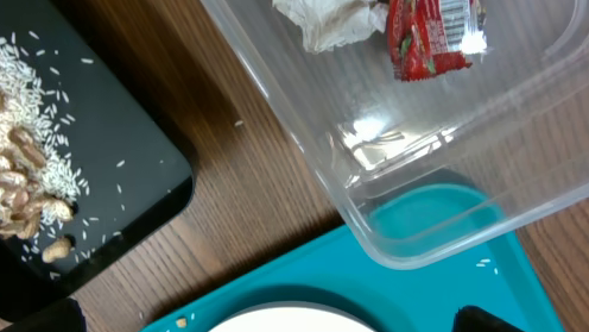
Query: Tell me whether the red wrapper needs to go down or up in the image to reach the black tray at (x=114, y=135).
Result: Down
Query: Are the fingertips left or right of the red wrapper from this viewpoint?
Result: Left
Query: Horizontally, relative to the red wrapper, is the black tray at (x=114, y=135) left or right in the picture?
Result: Left
